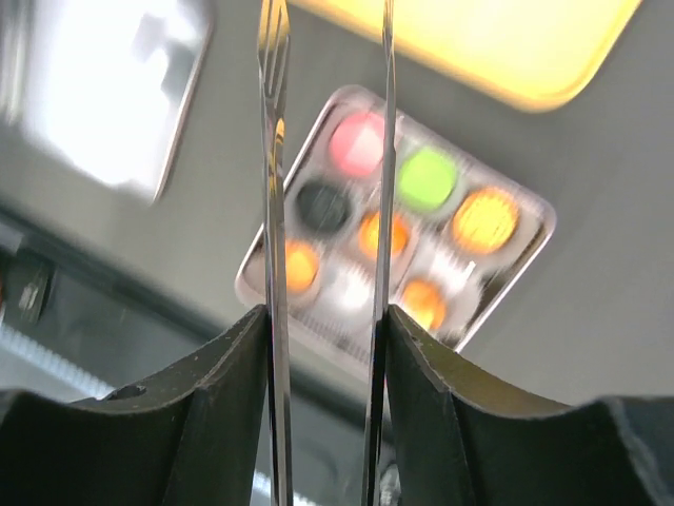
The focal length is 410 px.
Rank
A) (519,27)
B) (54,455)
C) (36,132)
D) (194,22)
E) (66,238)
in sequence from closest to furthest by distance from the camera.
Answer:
(54,455) → (519,27) → (194,22) → (36,132) → (66,238)

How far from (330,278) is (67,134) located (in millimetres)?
292

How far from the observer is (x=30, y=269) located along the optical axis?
441mm

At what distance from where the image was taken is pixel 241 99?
1.162 feet

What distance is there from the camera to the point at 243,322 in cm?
12.3

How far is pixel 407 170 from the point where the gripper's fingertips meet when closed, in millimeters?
200

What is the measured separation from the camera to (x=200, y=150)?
1.226 ft

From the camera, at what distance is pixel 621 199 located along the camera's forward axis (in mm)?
315

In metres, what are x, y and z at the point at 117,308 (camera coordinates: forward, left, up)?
(0.439, 0.235, -0.055)

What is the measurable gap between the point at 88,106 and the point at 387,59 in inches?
11.00

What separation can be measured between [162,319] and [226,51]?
271 millimetres

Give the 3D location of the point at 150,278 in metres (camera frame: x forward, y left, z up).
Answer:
(0.422, 0.192, -0.023)

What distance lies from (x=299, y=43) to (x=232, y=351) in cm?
30.6

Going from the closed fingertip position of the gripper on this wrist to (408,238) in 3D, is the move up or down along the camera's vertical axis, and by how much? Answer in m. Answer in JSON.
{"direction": "up", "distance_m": 0.034}

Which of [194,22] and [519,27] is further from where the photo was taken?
[194,22]

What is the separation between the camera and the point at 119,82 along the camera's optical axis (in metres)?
0.370

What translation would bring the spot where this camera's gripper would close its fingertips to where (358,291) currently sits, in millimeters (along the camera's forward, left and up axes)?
(205, -22, -10)

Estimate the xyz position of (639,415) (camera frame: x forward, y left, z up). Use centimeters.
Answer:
(3.3, -2.5, -1.3)

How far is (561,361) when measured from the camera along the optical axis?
1.171ft

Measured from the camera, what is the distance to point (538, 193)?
326 millimetres

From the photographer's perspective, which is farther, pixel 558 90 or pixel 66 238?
pixel 66 238

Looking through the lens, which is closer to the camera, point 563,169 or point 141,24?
point 563,169

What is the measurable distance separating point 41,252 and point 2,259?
47 mm

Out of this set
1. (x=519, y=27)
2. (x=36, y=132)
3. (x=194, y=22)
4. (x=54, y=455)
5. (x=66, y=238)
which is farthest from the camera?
(x=66, y=238)

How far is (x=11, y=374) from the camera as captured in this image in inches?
19.45

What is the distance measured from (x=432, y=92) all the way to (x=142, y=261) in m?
0.318

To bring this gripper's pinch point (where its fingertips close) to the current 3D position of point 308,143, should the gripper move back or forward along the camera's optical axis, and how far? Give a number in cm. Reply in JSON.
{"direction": "forward", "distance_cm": 15.2}
